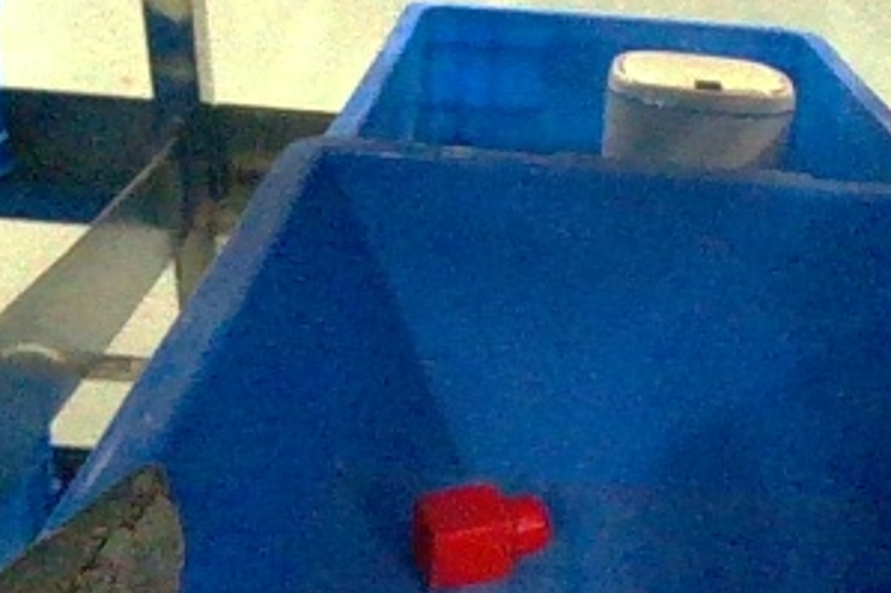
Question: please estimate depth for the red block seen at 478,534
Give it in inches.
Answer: 20.4 inches

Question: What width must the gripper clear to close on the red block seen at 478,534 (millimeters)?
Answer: 44 millimeters

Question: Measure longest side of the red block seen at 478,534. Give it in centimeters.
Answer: 6.2 centimeters

